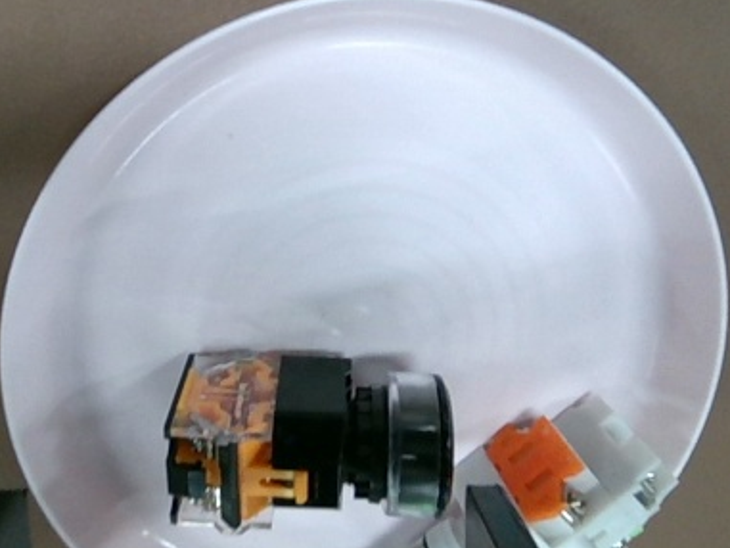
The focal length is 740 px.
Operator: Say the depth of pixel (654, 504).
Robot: Looks like 7.8 inches.
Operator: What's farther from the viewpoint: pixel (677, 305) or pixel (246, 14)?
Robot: The farther one is pixel (677, 305).
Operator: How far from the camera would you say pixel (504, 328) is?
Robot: It's about 8.3 inches away.
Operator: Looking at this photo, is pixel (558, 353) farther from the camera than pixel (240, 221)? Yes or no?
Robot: yes
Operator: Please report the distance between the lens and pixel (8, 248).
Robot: Its depth is about 7.1 inches.
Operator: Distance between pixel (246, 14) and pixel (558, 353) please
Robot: Roughly 5.0 inches.
